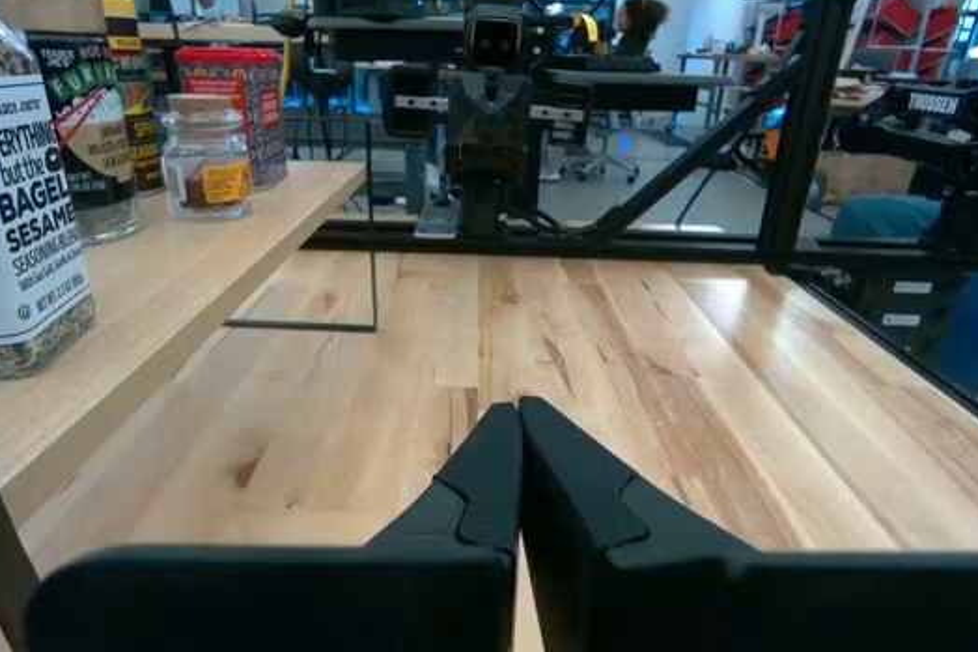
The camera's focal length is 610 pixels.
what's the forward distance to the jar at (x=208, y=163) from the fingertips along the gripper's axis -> Around 0.216m.
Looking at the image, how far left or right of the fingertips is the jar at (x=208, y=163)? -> 0.142m to the left.
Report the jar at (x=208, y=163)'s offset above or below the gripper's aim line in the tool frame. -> 0.027m up.
